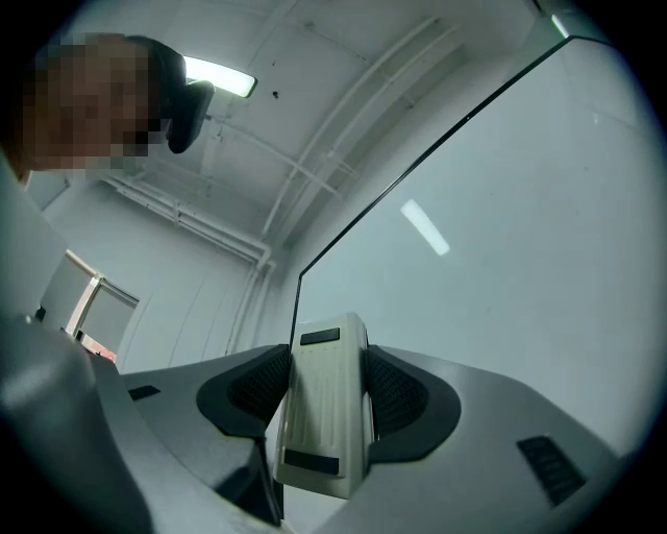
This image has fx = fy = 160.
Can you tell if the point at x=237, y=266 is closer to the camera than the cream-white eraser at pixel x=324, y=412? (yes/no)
No.
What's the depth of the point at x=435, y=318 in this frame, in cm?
14.8 cm, roughly.
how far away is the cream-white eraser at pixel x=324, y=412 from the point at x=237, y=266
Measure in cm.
233.0 cm or so.
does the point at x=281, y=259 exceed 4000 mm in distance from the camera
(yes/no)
No.
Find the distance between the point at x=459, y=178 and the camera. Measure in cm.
Roughly 17.7 cm.
